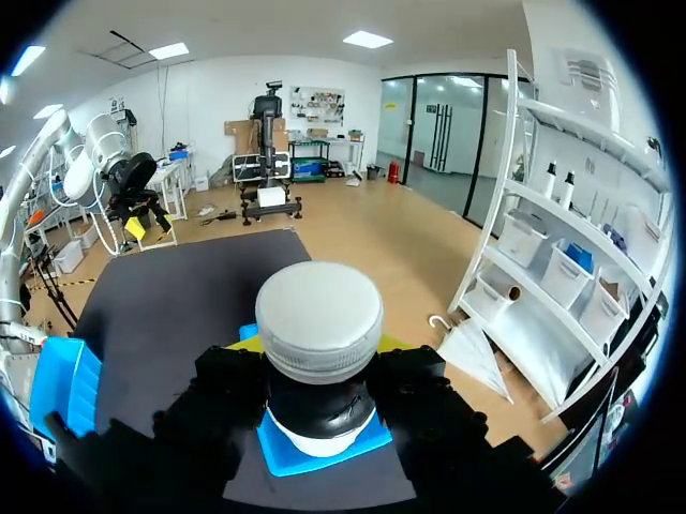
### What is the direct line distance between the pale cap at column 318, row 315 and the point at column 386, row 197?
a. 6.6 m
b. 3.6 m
b. 3.6 m

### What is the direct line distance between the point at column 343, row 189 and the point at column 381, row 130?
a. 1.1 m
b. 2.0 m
b. 2.0 m

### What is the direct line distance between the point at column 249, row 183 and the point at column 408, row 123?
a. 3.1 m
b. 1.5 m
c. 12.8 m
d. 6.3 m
a. 3.1 m

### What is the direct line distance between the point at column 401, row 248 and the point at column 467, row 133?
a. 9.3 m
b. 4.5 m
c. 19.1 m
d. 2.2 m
d. 2.2 m

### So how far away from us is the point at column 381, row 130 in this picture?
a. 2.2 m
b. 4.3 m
b. 4.3 m

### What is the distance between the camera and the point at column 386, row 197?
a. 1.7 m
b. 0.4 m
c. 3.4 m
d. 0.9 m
c. 3.4 m

